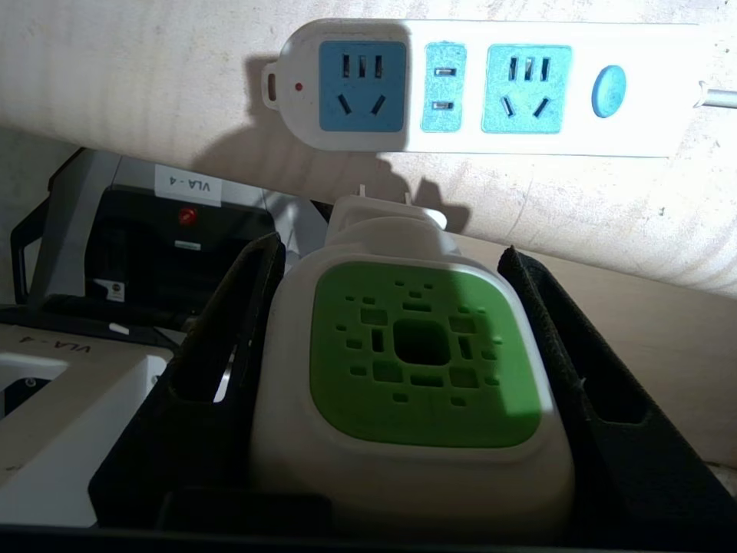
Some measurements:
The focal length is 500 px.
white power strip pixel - (496, 84)
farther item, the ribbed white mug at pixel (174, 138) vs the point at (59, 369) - Not in the image
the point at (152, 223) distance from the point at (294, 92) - 63.7 centimeters
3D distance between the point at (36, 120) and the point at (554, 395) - 25.3 centimeters
